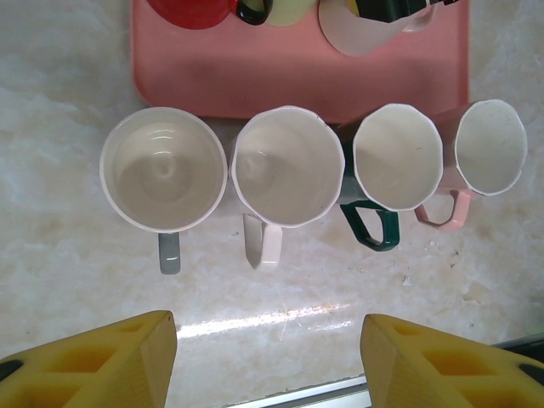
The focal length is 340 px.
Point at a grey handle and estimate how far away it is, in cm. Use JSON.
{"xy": [168, 241], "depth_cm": 23.1}
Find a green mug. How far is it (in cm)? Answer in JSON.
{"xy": [352, 199], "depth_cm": 27.8}
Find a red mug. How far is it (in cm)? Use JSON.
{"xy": [195, 14], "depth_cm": 29.1}
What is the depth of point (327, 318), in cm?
36.8
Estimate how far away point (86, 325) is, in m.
0.298
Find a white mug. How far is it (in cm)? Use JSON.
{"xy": [163, 161], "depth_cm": 30.5}
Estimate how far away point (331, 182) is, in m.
0.249
